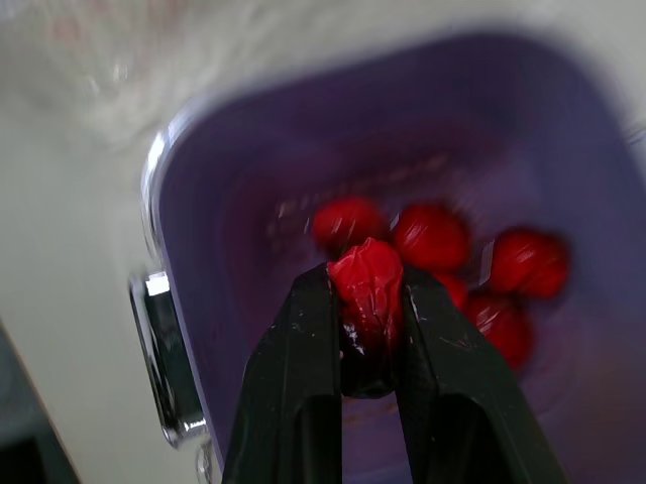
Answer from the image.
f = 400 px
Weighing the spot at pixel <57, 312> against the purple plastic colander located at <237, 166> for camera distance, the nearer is the purple plastic colander located at <237, 166>.
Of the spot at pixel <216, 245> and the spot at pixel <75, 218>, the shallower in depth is the spot at pixel <216, 245>.
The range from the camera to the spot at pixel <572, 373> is 15 centimetres.
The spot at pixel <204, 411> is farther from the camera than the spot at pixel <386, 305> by 2 centimetres.
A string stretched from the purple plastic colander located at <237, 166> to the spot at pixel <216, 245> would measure 3 centimetres.
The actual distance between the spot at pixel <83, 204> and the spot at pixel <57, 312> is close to 5 centimetres.
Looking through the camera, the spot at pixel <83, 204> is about 18 centimetres away.
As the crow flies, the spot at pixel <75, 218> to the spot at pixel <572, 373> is 22 centimetres.
